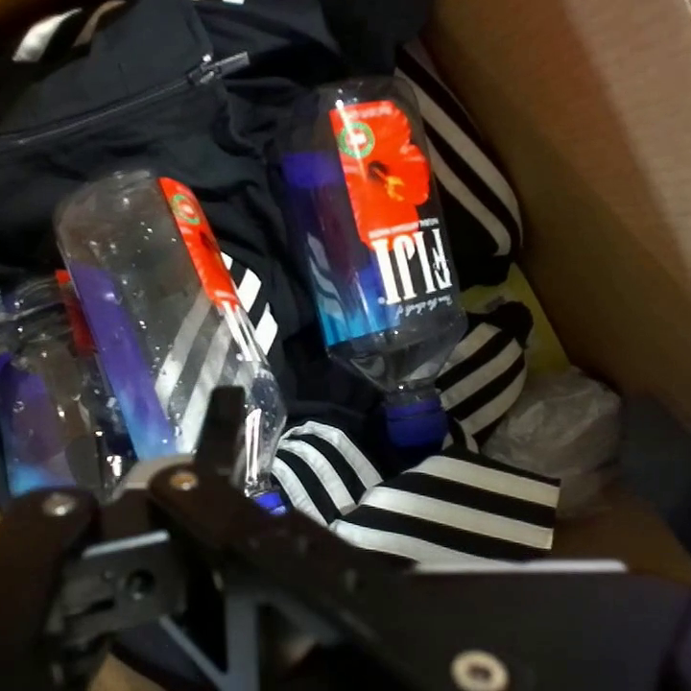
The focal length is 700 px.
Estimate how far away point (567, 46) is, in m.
0.287
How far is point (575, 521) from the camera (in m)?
0.407
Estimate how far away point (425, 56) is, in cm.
39.3
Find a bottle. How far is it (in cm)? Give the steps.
Position in the image: (167, 320)
Edges: (107, 377), (249, 319)
Size in pixels = √((249 − 107)² + (377 − 319)²) = 153 px
Actual size ≈ 6.6 cm
Depth = focal length × actual size / size in pixels = 700 × 6.6 / 153 = 30.2 cm
